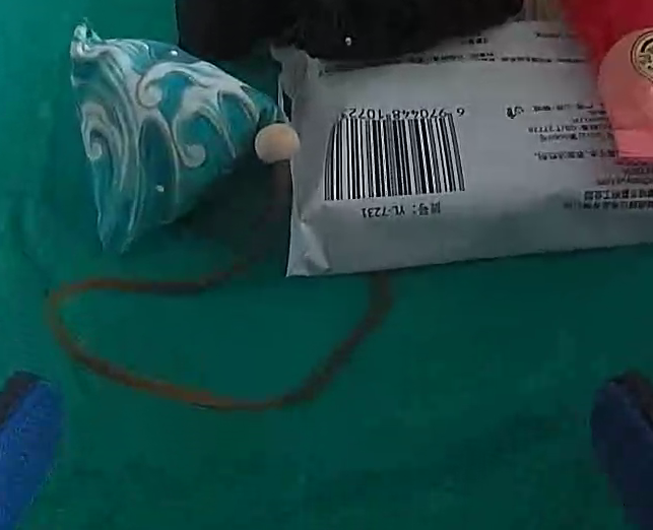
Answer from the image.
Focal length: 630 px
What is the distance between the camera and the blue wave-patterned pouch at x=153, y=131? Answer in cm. Around 13.6 cm.
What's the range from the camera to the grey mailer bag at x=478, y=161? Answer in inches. Around 5.4 in.
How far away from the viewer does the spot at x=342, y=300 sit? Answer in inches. Around 5.6 in.
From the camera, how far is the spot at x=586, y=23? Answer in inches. Around 5.5 in.
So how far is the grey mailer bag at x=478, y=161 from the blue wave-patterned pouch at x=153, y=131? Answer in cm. Around 7.4 cm.
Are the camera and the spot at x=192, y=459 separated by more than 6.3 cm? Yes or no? Yes.
